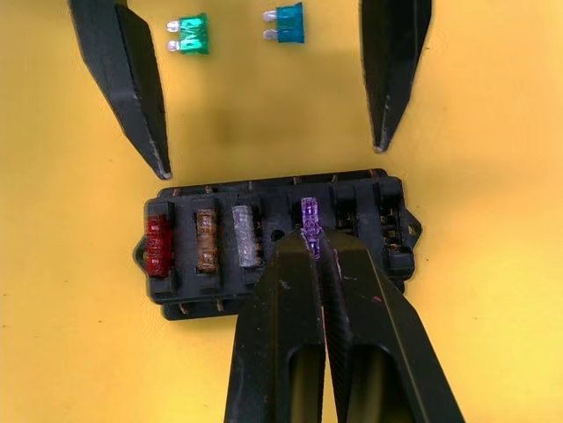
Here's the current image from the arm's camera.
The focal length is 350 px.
pixel x=102, y=341 vs the purple fuse at x=309, y=215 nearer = purple fuse at x=309, y=215
closest between pixel x=191, y=17 and the fuse box at x=273, y=216 = fuse box at x=273, y=216
camera range gap pixel x=252, y=112 over pixel x=390, y=52 (mm) = 50
